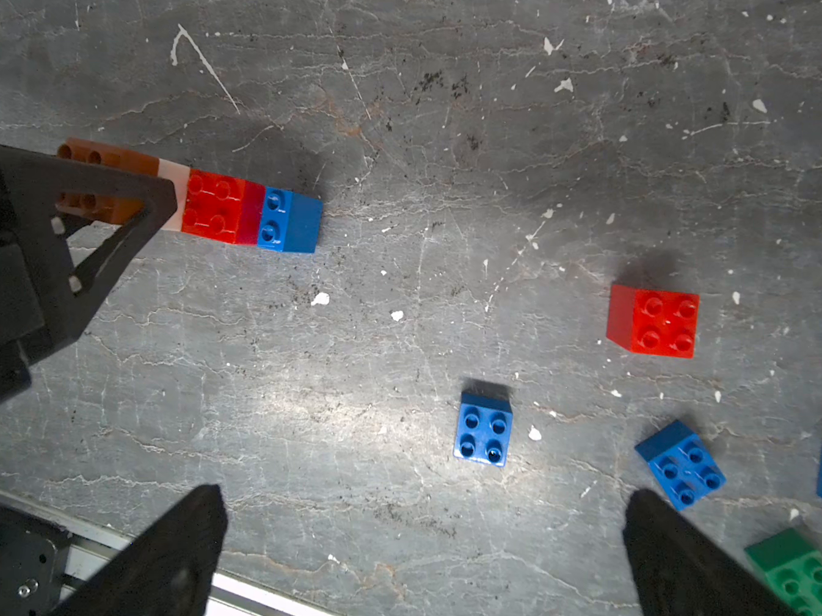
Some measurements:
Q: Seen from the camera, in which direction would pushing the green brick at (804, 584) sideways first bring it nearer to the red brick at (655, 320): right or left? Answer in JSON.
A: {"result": "left"}
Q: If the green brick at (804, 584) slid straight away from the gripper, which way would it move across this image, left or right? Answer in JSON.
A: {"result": "right"}
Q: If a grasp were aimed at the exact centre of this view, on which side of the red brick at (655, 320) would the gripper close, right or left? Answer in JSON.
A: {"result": "left"}
